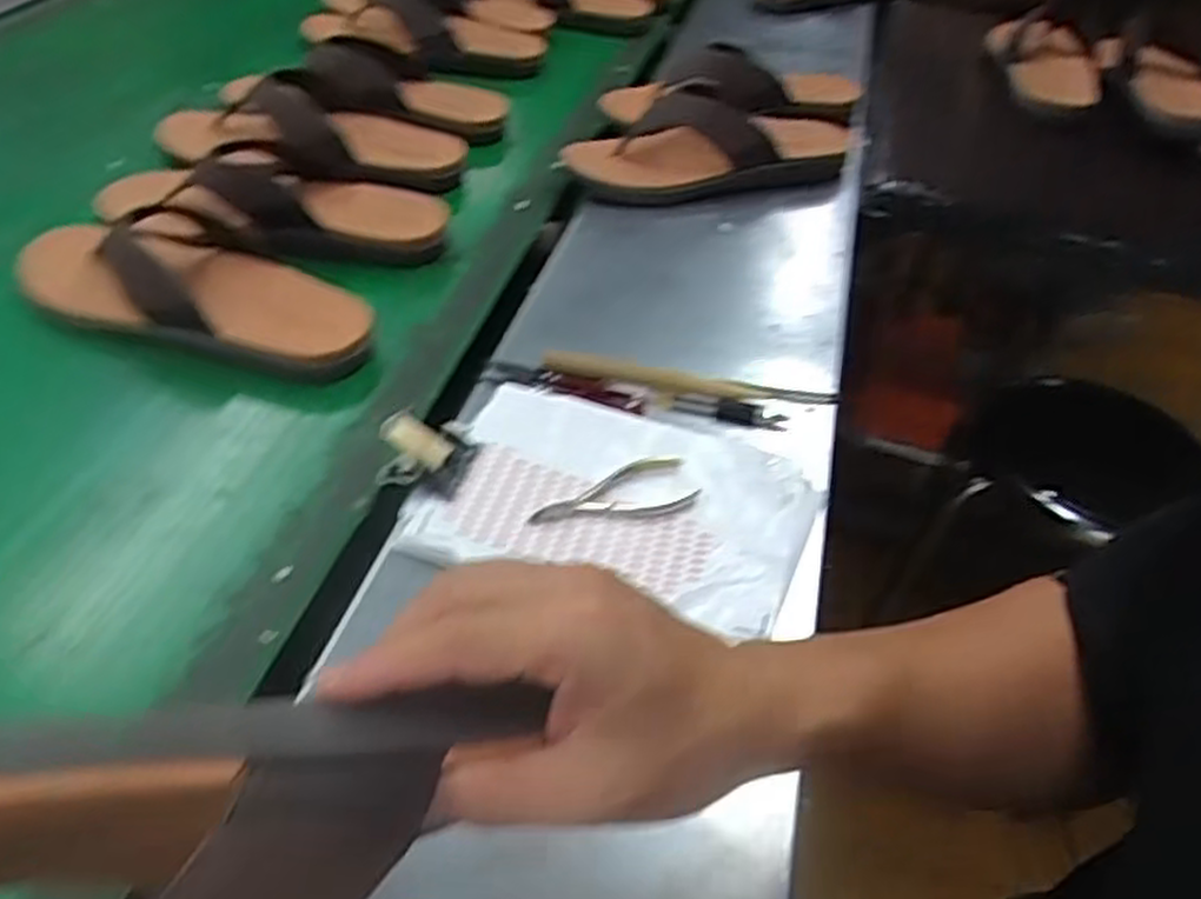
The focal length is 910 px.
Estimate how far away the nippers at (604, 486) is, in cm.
54.8
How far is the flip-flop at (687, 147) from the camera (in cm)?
85.8
